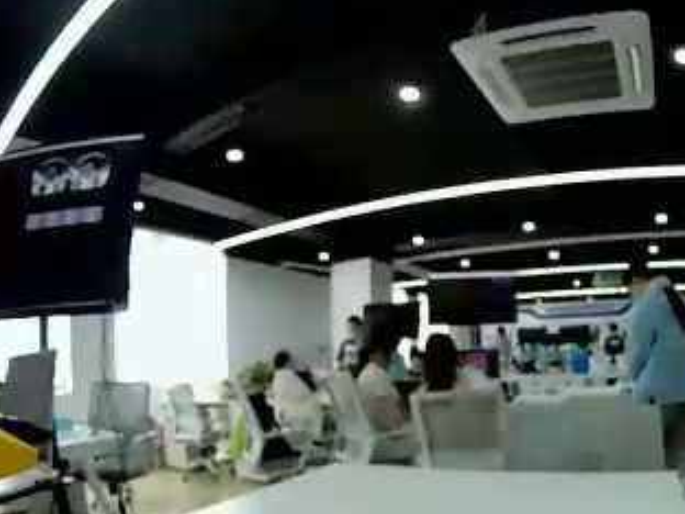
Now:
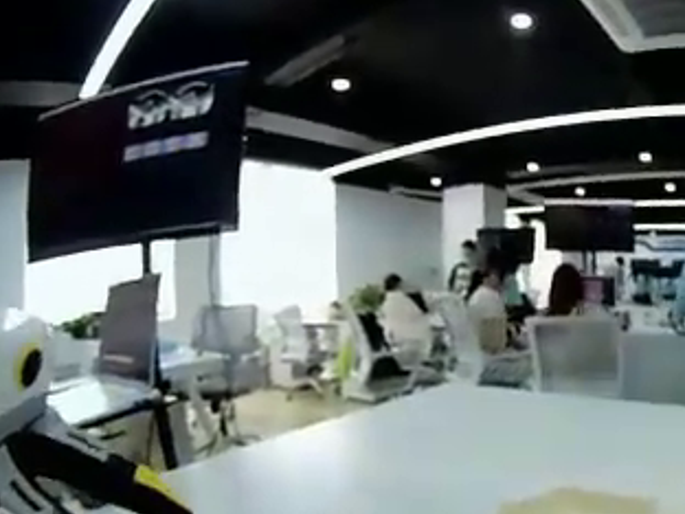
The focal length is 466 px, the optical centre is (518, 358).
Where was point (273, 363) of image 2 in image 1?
[167, 443]
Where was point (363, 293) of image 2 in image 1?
[252, 371]
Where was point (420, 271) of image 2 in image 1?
[309, 348]
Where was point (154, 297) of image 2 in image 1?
[51, 372]
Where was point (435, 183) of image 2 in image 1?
[323, 258]
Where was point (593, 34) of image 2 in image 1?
[479, 106]
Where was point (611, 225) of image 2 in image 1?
[494, 296]
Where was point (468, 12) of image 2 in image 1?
[361, 82]
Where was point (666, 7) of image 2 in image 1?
[550, 78]
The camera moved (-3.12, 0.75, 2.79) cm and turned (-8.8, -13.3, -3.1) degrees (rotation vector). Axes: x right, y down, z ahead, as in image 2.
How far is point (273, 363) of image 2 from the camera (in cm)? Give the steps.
Match in image 1: (167, 443)
Lens distortion: too large to triangulate
Estimated depth ≈ 447.9 cm
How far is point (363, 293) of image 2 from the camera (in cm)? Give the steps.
Match in image 1: (252, 371)
Lens distortion: too large to triangulate
Estimated depth ≈ 432.8 cm
